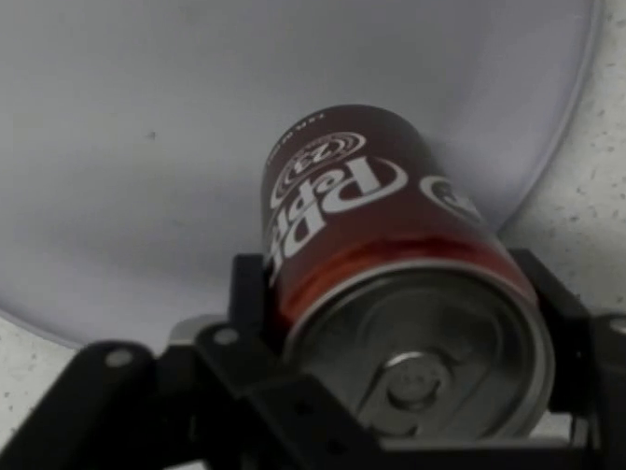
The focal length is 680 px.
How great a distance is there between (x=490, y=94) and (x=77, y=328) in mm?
180

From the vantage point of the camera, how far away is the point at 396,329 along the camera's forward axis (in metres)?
0.139

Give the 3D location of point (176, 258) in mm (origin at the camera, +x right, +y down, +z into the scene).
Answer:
(-54, 9, 267)

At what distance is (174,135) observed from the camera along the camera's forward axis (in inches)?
9.79

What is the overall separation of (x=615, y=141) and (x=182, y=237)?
16.7 centimetres

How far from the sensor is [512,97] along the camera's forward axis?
0.252m

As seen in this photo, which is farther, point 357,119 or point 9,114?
point 9,114

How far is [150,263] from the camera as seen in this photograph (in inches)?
10.49

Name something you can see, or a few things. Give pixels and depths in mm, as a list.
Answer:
- can [363,196]: 153 mm

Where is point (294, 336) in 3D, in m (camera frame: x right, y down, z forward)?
(-0.004, 0.020, 0.135)

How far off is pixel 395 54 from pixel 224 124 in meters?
0.066

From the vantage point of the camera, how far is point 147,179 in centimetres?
25.5

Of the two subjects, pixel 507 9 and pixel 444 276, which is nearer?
pixel 444 276

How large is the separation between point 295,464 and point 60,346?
19.8 centimetres

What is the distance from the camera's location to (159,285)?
10.60 inches

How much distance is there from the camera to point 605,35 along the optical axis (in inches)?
9.76

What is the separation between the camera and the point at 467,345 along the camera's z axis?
0.142 meters

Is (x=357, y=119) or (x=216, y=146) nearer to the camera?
(x=357, y=119)
